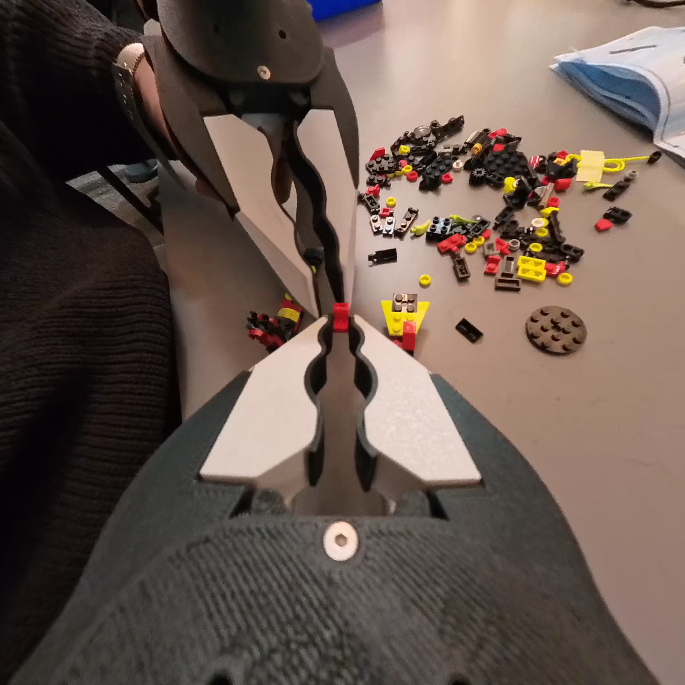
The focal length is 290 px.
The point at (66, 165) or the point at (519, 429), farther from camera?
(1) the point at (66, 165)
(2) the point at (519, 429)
(1)
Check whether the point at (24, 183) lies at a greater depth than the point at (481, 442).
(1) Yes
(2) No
(1)
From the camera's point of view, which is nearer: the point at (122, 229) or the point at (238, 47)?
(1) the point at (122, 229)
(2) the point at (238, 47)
(2)
